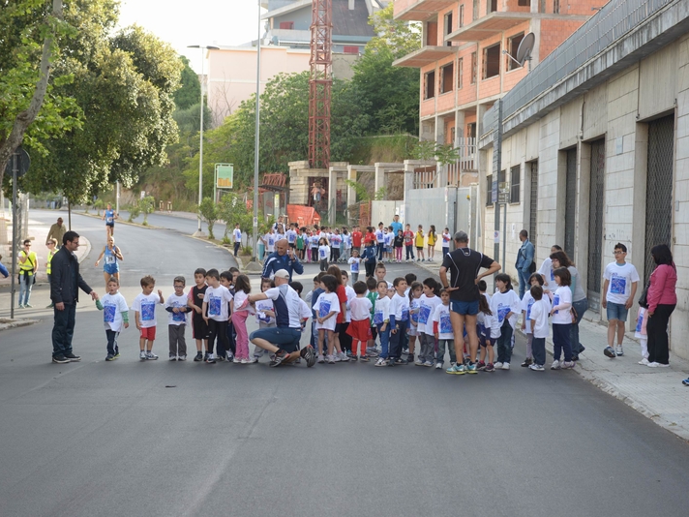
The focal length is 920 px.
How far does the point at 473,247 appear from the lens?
120 ft

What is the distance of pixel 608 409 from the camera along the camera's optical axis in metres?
10.0

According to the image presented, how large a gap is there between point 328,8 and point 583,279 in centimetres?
4965

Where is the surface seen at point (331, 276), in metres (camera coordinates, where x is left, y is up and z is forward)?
(0.19, -0.26, 13.35)

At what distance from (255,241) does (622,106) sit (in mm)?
22902

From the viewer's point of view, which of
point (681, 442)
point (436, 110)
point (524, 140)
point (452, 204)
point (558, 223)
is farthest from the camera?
point (436, 110)

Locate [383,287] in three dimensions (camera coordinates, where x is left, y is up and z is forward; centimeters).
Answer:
(-58, -42, 1360)

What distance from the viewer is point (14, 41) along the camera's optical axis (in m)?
25.4

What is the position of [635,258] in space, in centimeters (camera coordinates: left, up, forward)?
(-520, -1, 1648)

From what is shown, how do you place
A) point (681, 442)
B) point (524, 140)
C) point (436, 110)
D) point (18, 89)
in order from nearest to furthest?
point (681, 442), point (18, 89), point (524, 140), point (436, 110)

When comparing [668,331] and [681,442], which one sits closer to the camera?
[681,442]

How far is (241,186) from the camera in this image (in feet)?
245

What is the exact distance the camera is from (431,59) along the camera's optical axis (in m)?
56.8

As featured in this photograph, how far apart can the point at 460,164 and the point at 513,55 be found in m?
7.81

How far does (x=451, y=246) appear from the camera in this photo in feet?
129

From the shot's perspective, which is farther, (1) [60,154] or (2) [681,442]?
(1) [60,154]

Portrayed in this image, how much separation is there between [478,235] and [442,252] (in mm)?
3175

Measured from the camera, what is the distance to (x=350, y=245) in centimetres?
3962

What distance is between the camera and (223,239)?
162 feet

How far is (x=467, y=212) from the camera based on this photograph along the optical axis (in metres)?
38.5

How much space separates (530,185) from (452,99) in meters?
28.3

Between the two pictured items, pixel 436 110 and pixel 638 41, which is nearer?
pixel 638 41

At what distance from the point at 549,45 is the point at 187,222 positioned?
36.1 metres
